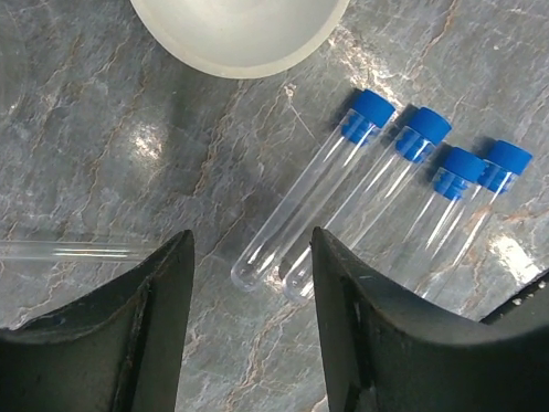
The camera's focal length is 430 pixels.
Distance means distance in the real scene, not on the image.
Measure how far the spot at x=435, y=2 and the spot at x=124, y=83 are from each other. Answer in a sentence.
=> distance from the spot at x=435, y=2 to the spot at x=124, y=83 is roughly 10.8 cm
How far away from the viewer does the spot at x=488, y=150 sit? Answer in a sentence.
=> Along the camera's viewing axis, the spot at x=488, y=150 is 16.1 cm out.
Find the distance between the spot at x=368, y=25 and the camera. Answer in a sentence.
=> The estimated depth of the spot at x=368, y=25 from the camera is 14.3 cm.
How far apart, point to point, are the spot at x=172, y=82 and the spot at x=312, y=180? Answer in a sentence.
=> Between the spot at x=172, y=82 and the spot at x=312, y=180, the distance is 6.0 cm.
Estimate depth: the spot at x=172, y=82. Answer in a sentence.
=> The spot at x=172, y=82 appears at a camera distance of 14.3 cm.
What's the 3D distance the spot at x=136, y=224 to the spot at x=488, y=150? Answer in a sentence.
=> The 3D distance between the spot at x=136, y=224 and the spot at x=488, y=150 comes to 13.2 cm.
